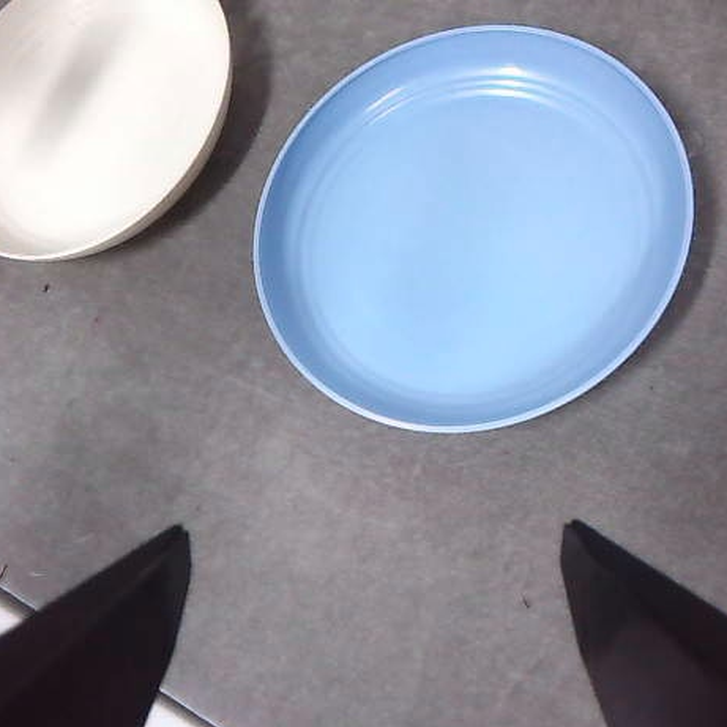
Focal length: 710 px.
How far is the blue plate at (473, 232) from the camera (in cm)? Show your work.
Physical size ≈ 20.1 cm
Edge pixels: (256, 229), (691, 229)
Apparent size = 691 - 256 = 435 px
Depth = focal length * physical size / apparent size = 710 * 20.1 / 435 = 32.8 cm
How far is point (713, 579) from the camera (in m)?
0.282
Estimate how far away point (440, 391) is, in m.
0.326
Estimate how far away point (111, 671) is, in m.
0.093
